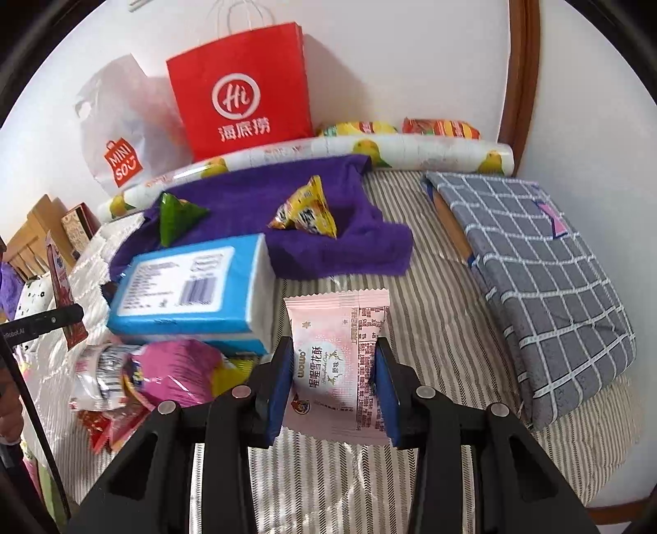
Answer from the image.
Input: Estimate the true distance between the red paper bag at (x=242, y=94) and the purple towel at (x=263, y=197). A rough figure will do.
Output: Roughly 19 centimetres in a straight line.
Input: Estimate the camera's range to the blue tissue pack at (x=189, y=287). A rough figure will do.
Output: That's 17 centimetres.
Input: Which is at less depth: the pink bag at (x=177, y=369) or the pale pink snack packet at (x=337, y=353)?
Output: The pale pink snack packet is closer.
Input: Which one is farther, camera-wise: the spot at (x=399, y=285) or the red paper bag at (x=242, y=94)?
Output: The red paper bag at (x=242, y=94) sits farther back.
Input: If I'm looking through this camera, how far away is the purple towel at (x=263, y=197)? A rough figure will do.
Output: I'd say 35 centimetres.
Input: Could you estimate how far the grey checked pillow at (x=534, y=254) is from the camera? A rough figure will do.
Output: The depth is 22 centimetres.
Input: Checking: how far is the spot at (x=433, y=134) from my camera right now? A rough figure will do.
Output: It's about 41 centimetres away.
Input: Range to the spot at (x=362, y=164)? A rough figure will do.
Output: Close to 34 centimetres.
